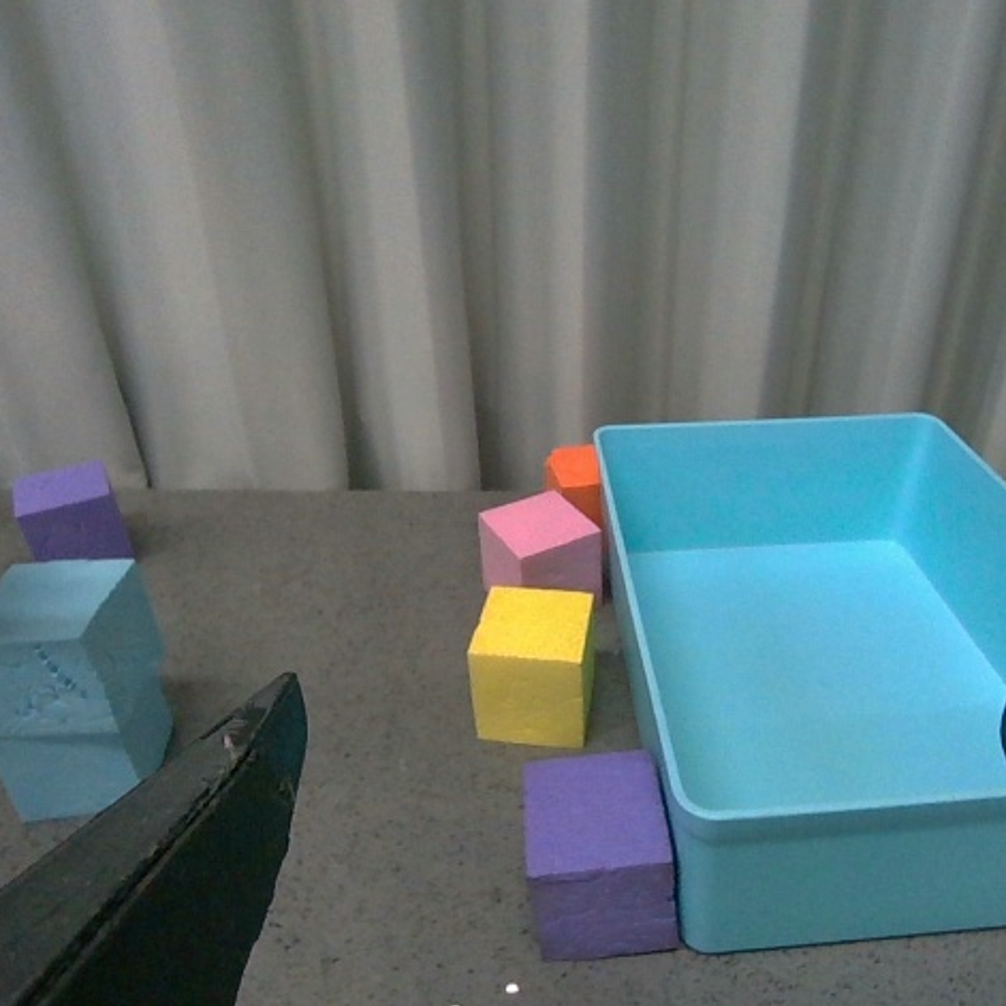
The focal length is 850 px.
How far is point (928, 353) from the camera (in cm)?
66.1
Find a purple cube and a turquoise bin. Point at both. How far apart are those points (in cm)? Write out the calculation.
Purple cube: pixel (596, 836), depth ≈ 34.1 cm
Turquoise bin: pixel (838, 590), depth ≈ 58.5 cm
Offset in the image plane ≈ 19.0 cm
Depth offset = 58.5 - 34.1 = 24.4 cm
Straight-line distance = sqrt(offset in the image plane^2 + depth offset^2) = sqrt(19.0^2 + 24.4^2) = 30.9 cm
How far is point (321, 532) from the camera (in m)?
0.661
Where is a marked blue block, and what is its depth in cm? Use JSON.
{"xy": [60, 650], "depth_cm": 37.4}
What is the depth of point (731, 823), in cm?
30.5
